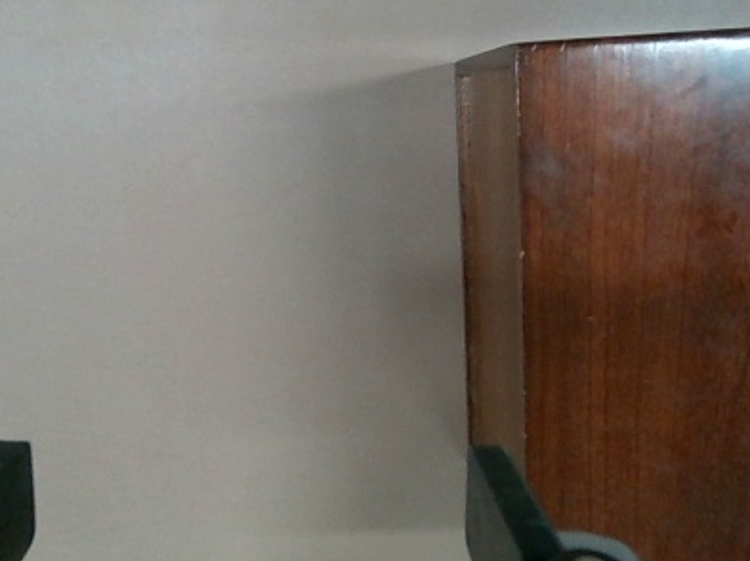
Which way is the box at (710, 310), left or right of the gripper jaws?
right
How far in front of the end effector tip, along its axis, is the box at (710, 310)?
23.6 cm
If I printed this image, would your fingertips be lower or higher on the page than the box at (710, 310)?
lower
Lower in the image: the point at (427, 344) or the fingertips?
the fingertips
